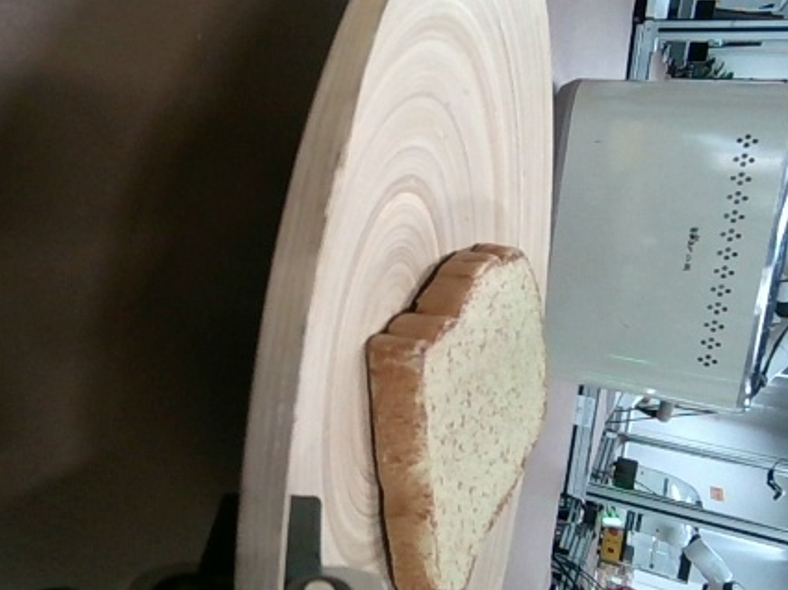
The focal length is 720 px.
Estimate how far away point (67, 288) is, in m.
0.142
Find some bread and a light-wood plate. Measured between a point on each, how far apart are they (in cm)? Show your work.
Bread: pixel (458, 364), depth ~ 23.0 cm
Light-wood plate: pixel (425, 154), depth ~ 22.6 cm
Gap in the image plane ~ 6.7 cm
Depth gap = 23.0 - 22.6 = 0.4 cm
Total distance = sqrt(gap in the image plane**2 + depth gap**2) = sqrt(6.7**2 + 0.4**2) = 6.7 cm
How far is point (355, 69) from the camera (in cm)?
12.7
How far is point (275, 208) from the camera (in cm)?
21.4
